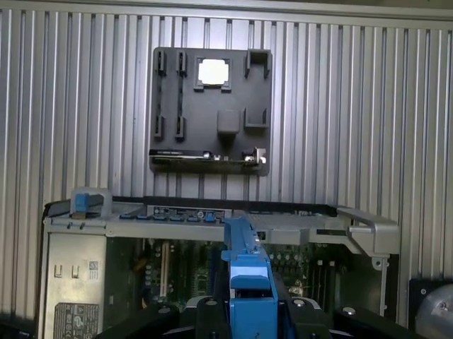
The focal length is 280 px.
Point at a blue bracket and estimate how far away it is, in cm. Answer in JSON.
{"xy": [252, 314], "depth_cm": 11.3}
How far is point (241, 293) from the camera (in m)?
0.122
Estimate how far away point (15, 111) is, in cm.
47.9
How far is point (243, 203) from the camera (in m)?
0.470
